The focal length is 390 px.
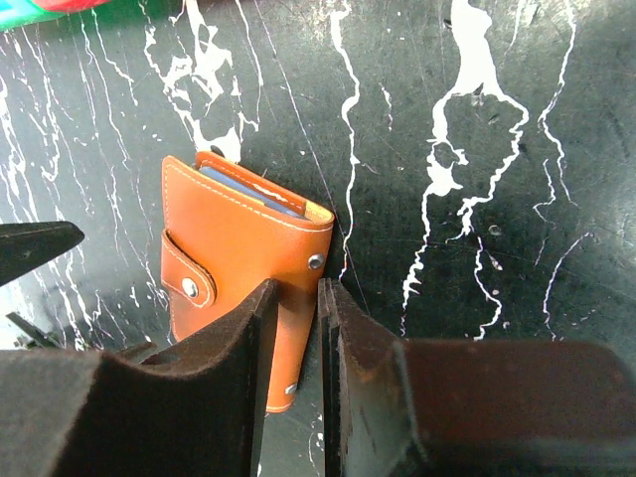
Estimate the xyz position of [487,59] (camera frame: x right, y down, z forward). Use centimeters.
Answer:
(4.1, -4.5, 9.5)

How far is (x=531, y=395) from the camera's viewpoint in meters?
0.031

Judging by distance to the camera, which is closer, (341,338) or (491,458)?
(491,458)

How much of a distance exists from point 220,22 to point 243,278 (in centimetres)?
9.4

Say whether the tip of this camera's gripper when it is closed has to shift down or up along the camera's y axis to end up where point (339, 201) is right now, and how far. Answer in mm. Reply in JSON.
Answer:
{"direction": "up", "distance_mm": 31}

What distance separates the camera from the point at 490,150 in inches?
4.03

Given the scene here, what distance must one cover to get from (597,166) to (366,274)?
0.076 metres

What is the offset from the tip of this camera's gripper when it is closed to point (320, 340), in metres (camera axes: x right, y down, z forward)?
(0.009, 0.022, 0.006)

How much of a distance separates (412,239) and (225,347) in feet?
0.232

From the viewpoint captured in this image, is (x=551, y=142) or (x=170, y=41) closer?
(x=551, y=142)

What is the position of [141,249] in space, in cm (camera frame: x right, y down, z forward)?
(-10.5, 0.5, 23.1)

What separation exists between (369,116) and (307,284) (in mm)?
63

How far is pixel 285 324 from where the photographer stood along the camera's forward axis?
157 millimetres

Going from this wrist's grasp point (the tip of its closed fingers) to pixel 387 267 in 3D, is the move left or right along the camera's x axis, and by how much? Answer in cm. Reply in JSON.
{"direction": "right", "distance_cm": 3.2}

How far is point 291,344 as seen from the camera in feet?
0.528

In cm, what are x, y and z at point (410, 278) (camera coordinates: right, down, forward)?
(3.1, 1.2, 13.1)

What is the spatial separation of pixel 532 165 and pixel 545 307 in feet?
0.133

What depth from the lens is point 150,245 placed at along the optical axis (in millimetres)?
223

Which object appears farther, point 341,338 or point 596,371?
point 341,338

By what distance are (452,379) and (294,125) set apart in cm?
11.7

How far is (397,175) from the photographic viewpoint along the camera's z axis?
12.0cm

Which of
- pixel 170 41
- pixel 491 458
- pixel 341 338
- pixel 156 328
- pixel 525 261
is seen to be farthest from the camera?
pixel 156 328

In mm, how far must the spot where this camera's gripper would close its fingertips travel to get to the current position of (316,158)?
48

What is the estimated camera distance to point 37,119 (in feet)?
0.813

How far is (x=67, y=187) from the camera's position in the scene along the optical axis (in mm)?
259

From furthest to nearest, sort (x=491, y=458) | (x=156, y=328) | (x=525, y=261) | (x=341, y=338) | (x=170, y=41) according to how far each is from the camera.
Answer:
1. (x=156, y=328)
2. (x=170, y=41)
3. (x=525, y=261)
4. (x=341, y=338)
5. (x=491, y=458)

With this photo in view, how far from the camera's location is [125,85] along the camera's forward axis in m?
0.182
